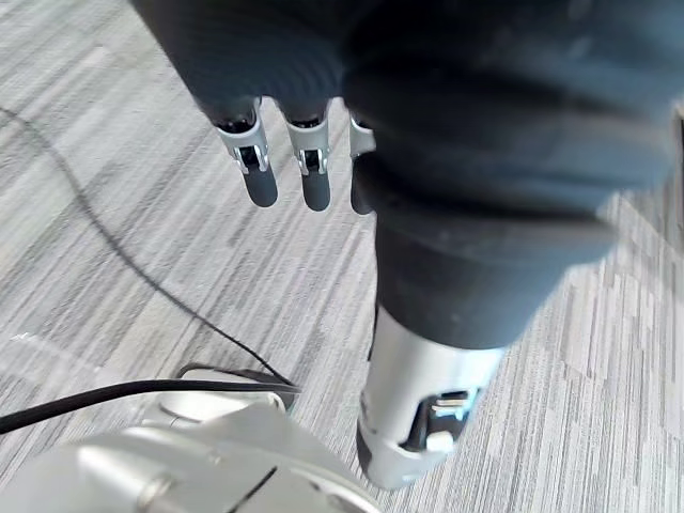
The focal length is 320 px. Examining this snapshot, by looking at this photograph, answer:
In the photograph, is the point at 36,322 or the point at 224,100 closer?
the point at 224,100

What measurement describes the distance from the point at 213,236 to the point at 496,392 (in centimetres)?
75.1

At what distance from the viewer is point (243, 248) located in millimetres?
599

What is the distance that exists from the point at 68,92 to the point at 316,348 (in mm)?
599

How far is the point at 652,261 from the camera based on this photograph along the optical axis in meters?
1.30

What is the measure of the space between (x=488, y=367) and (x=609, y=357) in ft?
4.22

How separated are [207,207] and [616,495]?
1.32 metres

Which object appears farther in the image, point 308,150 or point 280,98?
point 308,150

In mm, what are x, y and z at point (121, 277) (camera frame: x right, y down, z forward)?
(-359, 18, 504)

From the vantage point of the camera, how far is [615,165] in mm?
47

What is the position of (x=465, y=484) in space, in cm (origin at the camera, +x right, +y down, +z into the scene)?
(25.0, 48.5, 72.1)

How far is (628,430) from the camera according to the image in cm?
101.1

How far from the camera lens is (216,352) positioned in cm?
54.0

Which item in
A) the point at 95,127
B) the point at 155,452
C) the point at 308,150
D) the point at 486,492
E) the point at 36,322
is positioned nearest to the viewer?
the point at 308,150

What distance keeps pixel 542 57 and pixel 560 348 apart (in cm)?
111.8

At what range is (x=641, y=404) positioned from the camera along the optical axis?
3.503 feet

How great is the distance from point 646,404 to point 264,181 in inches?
57.39

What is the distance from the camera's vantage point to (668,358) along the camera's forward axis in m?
1.20

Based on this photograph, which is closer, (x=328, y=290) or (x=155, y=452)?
(x=155, y=452)

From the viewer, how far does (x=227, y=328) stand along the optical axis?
55.7 cm

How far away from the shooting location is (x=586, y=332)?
102.2 cm

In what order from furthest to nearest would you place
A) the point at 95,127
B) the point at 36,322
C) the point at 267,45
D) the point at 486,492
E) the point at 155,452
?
the point at 486,492 → the point at 95,127 → the point at 36,322 → the point at 155,452 → the point at 267,45

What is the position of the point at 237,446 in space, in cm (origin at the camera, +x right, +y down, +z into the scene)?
(-8.5, 13.4, 24.1)
